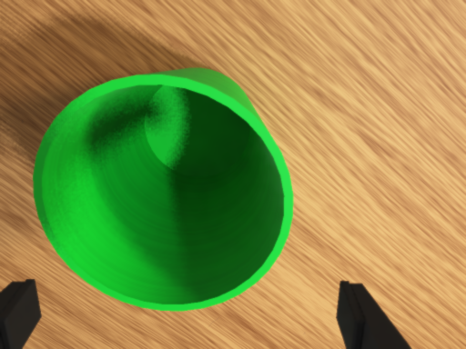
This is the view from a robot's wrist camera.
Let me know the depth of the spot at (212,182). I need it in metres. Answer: It's about 0.235 meters away.
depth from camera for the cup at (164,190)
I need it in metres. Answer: 0.224 meters.
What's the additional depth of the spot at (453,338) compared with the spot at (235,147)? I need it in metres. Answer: Roughly 0.045 meters.
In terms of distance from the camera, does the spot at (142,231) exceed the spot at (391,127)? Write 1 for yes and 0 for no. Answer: 0
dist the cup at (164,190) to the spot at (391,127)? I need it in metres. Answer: Roughly 0.120 meters.
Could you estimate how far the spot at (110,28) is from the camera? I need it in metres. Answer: About 0.219 meters from the camera.
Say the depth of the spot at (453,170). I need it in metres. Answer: Estimated at 0.237 meters.
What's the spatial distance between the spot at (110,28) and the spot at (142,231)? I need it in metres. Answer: Just about 0.101 meters.
